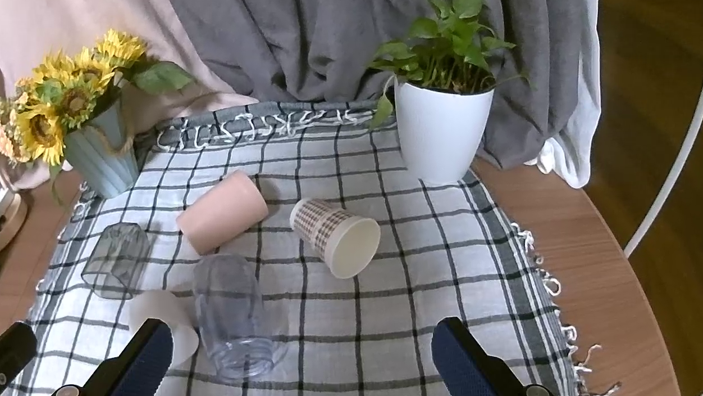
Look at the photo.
Question: Moving your eyes downward from the top of the picture, which do you hit first: the green plant or the white cup located at (345, 238)?
Answer: The green plant

Question: With zero at the image's left edge, would a horizontal ruler reading at the pink cup located at (232, 205) exceed one at the green plant?
Answer: No

Question: Which way does the pink cup located at (232, 205) slide in the picture if it's pulled away from the green plant, right or left?
Answer: Left

